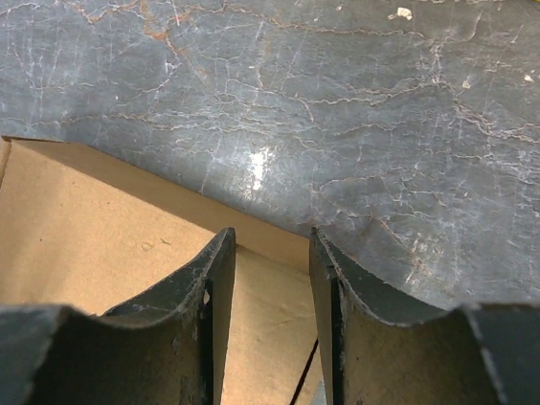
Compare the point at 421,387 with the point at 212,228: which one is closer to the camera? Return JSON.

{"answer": "point at 421,387"}

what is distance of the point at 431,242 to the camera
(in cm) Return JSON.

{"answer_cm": 18.0}

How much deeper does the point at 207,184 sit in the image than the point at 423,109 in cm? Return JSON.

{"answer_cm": 3.4}

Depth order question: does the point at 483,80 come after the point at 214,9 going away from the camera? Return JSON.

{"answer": false}

